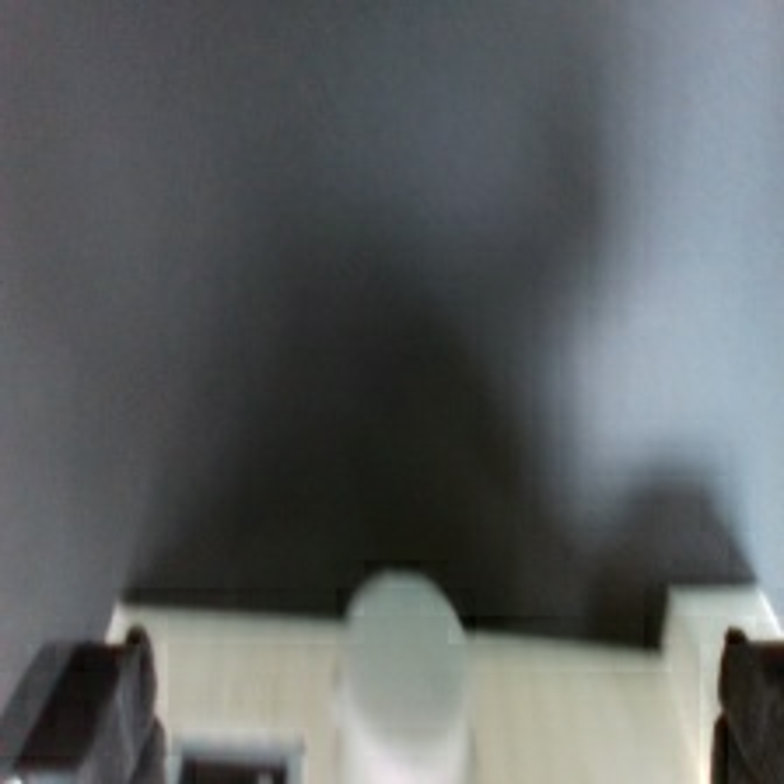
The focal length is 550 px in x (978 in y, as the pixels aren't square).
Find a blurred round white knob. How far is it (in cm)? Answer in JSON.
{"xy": [404, 666], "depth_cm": 8.5}
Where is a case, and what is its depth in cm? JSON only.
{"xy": [561, 684], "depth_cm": 12.2}
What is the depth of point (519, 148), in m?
0.095
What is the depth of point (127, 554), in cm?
11.8
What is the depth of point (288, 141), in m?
0.094
